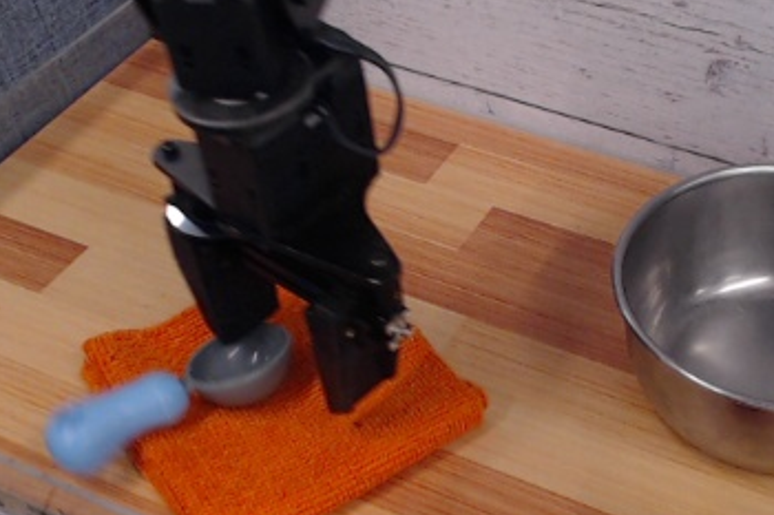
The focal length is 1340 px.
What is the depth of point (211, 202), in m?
0.41
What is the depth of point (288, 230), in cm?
39.7
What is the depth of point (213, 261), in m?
0.44
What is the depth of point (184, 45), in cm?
35.7
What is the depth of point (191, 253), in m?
0.43
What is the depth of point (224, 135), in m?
0.38
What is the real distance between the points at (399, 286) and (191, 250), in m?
0.07
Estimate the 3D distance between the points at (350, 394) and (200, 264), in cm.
6.7
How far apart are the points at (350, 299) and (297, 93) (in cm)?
6.2
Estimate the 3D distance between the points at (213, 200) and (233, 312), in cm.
6.2
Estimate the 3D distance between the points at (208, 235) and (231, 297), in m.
0.03
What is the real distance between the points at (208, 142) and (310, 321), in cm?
6.0
